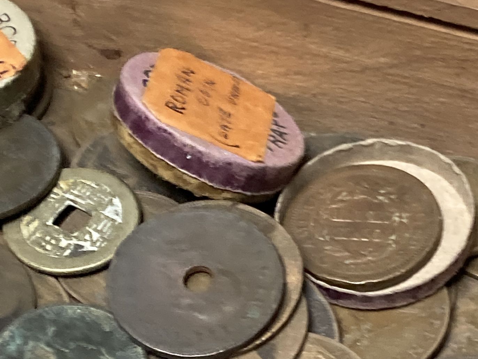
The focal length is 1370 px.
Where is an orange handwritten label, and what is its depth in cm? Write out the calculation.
Location: (210, 104)
Edge pixels: (152, 71), (268, 136)
Apparent span = sqrt((268 - 152)^2 + (136 - 71)^2) = 133 px
Actual span ≈ 2.3 cm
Depth = focal length * actual span / apparent span = 1370 * 2.3 / 133 = 23.7 cm
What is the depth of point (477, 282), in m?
0.243
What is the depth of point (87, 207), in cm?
23.8
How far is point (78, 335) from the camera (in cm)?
22.7
